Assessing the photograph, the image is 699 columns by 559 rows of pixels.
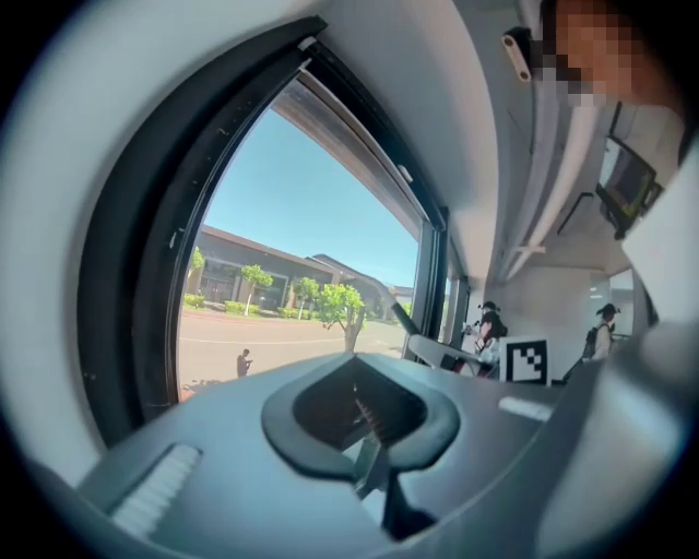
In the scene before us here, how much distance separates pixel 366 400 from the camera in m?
0.086

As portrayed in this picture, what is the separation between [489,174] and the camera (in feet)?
1.435

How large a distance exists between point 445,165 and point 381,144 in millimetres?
317

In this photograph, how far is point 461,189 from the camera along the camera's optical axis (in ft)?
1.867

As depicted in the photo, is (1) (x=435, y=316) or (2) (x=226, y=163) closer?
(2) (x=226, y=163)

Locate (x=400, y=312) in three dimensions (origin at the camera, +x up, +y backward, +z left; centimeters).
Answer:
(-6.3, -26.1, -8.4)

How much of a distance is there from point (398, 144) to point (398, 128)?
137 millimetres

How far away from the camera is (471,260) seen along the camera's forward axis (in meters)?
1.260

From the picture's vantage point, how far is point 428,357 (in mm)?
195

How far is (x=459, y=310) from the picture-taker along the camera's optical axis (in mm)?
2031

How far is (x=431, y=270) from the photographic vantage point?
682 millimetres

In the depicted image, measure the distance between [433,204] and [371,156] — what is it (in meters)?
0.285

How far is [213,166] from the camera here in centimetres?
11.1

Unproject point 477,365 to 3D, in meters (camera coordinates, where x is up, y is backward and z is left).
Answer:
(-0.108, -0.153, -0.152)

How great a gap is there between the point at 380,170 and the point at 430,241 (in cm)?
39.5

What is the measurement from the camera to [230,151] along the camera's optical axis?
0.451ft

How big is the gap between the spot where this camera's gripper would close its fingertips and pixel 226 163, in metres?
0.235

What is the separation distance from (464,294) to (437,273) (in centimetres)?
195.6

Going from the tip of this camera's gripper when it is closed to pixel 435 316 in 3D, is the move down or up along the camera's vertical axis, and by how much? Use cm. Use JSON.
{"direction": "down", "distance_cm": 12.4}

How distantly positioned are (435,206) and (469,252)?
82.5cm

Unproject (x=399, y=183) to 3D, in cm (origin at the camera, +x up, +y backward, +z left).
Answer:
(33.2, -54.5, -18.2)
